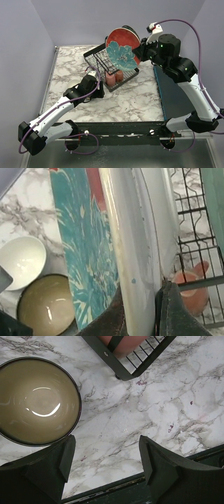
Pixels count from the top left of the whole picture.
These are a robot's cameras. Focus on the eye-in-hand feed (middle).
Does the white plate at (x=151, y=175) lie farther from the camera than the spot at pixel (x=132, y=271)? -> Yes.
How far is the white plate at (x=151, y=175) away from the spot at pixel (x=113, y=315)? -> 18.6 cm.
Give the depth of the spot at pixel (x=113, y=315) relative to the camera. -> 10.1 cm.
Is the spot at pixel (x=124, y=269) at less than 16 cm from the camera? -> Yes.
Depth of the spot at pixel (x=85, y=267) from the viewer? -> 25.5 cm.
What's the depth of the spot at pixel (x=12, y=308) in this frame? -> 68.3 cm.
